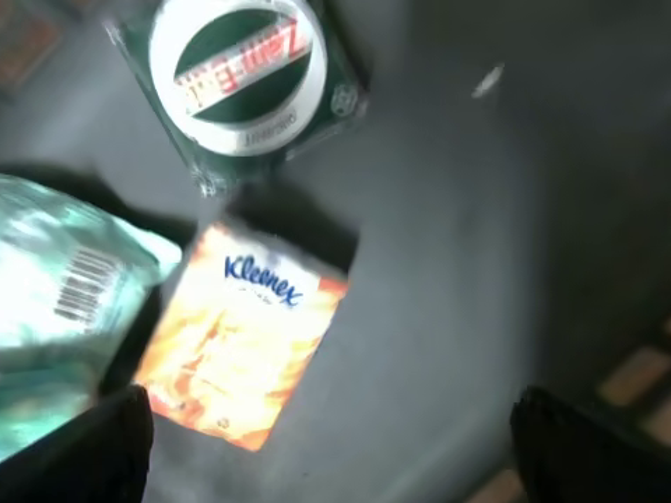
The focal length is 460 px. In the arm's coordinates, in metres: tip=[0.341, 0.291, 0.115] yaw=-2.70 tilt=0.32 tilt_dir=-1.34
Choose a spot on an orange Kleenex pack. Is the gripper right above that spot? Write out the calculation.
Orange Kleenex pack: pixel (243, 336)
Where the gripper would land: (314, 324)
Offset right in the image ≈ -0.024 m
Offset up in the image ≈ -0.004 m
Image right, in the arm's axes = (cos(yaw), sin(yaw)) = (cos(-2.70), sin(-2.70)) = (-0.904, -0.427)
Image up, in the arm's axes = (-sin(yaw), cos(yaw)) = (0.427, -0.904)
Move = offset right × image right + offset up × image up = -0.024 × (-0.904, -0.427) + (-0.004) × (0.427, -0.904) = (0.020, 0.014) m
New position = tip + move = (0.341, 0.291) + (0.020, 0.014) = (0.361, 0.305) m
Length of the move = √(0.020² + 0.014²) = 0.024 m
Lined up (within 0.02 m)? 0.024 ≥ 0.02, so no
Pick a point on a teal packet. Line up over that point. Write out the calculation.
Teal packet: pixel (11, 299)
Where the gripper would land: (314, 324)
Offset right in the image ≈ -0.100 m
Offset up in the image ≈ 0.009 m
Image right, in the arm's axes = (cos(yaw), sin(yaw)) = (cos(-2.70), sin(-2.70)) = (-0.904, -0.427)
Image up, in the arm's axes = (-sin(yaw), cos(yaw)) = (0.427, -0.904)
Move = offset right × image right + offset up × image up = -0.100 × (-0.904, -0.427) + 0.009 × (0.427, -0.904) = (0.094, 0.035) m
New position = tip + move = (0.341, 0.291) + (0.094, 0.035) = (0.435, 0.326) m
Length of the move = √(0.094² + 0.035²) = 0.100 m
Lined up to begin with (within 0.02 m)? 0.100 ≥ 0.02, so no
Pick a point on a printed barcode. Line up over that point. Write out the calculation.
Printed barcode: pixel (85, 284)
Where the gripper would land: (314, 324)
Offset right in the image ≈ -0.078 m
Offset up in the image ≈ 0.013 m
Image right, in the arm's axes = (cos(yaw), sin(yaw)) = (cos(-2.70), sin(-2.70)) = (-0.904, -0.427)
Image up, in the arm's axes = (-sin(yaw), cos(yaw)) = (0.427, -0.904)
Move = offset right × image right + offset up × image up = -0.078 × (-0.904, -0.427) + 0.013 × (0.427, -0.904) = (0.076, 0.022) m
New position = tip + move = (0.341, 0.291) + (0.076, 0.022) = (0.417, 0.313) m
Length of the move = √(0.076² + 0.022²) = 0.079 m
Lined up to begin with (within 0.02 m)? 0.079 ≥ 0.02, so no
